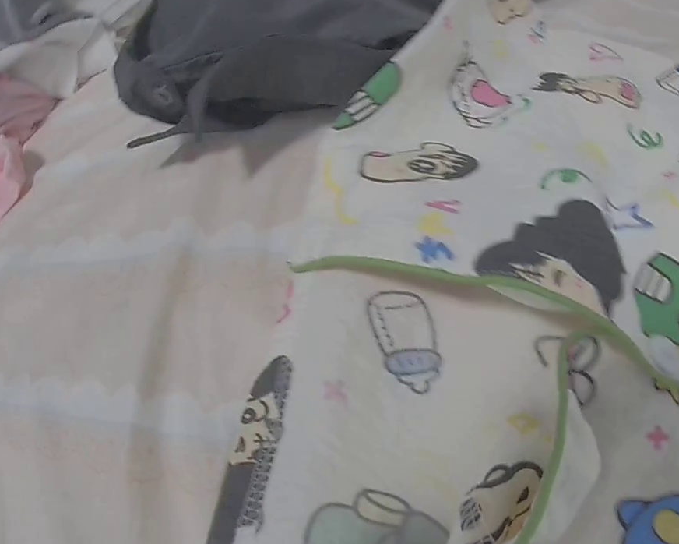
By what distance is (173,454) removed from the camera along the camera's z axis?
137 millimetres

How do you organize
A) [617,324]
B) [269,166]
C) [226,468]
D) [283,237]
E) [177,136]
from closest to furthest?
[617,324] < [226,468] < [283,237] < [269,166] < [177,136]

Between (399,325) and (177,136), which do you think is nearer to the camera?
(399,325)

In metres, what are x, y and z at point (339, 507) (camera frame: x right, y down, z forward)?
(-0.004, 0.067, 0.107)

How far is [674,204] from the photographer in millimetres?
132

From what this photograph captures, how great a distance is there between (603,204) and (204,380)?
16.1 centimetres

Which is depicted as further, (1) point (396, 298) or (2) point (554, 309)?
(1) point (396, 298)

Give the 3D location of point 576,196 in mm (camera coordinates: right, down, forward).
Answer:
(79, -30, 125)

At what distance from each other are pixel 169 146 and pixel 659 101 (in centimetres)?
27.6

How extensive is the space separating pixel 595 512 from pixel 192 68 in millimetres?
238

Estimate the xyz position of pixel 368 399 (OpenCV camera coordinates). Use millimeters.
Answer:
(8, 39, 123)

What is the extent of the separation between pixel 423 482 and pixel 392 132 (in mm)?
147

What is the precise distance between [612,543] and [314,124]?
0.742 ft

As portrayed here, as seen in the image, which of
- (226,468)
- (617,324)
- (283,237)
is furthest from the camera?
(283,237)

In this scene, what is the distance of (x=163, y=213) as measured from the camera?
21.1 centimetres

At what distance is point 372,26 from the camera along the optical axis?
0.565 ft

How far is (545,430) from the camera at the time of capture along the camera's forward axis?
0.334 feet

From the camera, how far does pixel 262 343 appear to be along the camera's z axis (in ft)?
0.49

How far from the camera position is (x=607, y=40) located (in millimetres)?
219

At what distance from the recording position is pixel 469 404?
11.3 centimetres

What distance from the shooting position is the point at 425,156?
6.53 inches

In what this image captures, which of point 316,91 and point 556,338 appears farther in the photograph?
point 316,91

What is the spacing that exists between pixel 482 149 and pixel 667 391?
0.403 feet
